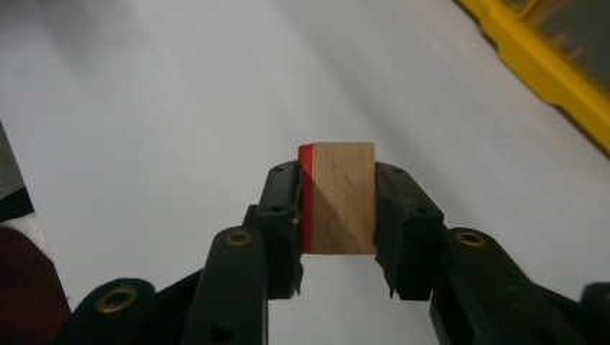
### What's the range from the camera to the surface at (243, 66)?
~10.1 inches

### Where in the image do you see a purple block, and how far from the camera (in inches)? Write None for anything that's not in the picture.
None

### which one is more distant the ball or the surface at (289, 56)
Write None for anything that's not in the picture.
None

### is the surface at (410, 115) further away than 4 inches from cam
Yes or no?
Yes

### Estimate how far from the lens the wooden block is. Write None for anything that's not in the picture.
~3.7 inches

